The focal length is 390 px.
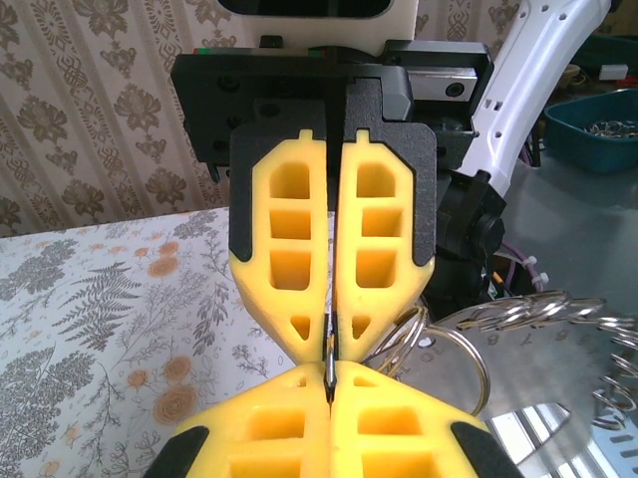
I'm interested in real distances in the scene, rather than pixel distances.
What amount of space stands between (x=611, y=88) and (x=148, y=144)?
1117 mm

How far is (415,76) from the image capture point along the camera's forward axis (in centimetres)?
12.3

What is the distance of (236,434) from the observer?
0.063 meters

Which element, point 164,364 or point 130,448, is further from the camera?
point 164,364

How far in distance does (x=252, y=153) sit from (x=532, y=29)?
13.41 inches

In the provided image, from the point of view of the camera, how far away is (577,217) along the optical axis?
53.7 cm

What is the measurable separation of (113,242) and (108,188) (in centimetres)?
12.4

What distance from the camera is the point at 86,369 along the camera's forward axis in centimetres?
39.9

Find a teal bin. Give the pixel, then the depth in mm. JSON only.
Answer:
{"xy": [578, 133], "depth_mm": 604}

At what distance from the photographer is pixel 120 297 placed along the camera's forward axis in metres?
0.485

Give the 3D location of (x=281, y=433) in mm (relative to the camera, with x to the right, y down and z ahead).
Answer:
(-8, 37, 74)

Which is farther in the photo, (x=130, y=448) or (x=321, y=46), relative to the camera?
(x=130, y=448)

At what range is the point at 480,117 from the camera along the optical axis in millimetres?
343

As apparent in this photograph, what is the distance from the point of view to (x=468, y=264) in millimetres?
389

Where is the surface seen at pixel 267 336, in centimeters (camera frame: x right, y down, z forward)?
(-5.9, 10.4, 41.7)

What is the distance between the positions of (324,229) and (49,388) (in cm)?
42.3

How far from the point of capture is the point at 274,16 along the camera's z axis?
11.9cm
